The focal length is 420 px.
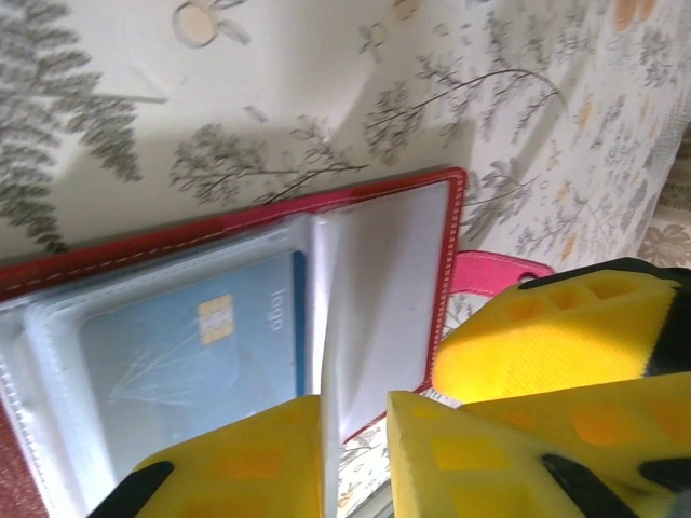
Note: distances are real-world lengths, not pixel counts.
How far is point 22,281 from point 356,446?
15.2 cm

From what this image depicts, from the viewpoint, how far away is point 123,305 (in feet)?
0.26

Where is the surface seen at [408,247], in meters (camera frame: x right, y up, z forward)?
(0.021, 0.004, 0.146)

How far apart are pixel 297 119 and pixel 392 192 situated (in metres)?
0.04

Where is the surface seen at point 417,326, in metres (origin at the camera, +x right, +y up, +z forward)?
(0.027, -0.027, 0.170)

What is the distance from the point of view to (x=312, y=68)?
0.340 ft

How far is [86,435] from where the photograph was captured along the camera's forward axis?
0.274 ft

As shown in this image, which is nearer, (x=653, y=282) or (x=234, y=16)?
(x=234, y=16)

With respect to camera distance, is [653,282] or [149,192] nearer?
[149,192]

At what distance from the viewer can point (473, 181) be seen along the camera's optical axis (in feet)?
0.59

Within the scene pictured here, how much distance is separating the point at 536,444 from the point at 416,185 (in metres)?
0.09

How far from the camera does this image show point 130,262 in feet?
0.27

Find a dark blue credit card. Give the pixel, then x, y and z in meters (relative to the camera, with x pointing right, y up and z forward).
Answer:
(185, 345), at (-0.036, -0.019, 0.092)

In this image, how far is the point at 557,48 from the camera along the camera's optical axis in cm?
19.3

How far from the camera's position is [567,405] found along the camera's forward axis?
8.3cm

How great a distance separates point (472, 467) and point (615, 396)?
0.110 ft

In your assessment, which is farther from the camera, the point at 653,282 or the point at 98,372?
the point at 653,282

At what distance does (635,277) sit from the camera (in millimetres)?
116

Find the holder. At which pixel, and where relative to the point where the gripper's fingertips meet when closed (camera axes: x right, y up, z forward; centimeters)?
(217, 231), offset (-3.2, 4.1, 0.3)
